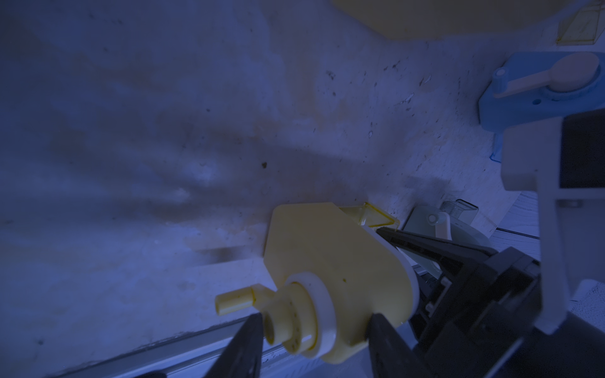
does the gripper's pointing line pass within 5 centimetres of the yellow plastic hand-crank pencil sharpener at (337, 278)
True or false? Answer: True.
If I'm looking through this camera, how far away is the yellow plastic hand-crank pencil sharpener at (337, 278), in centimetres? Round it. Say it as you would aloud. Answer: Ten centimetres.
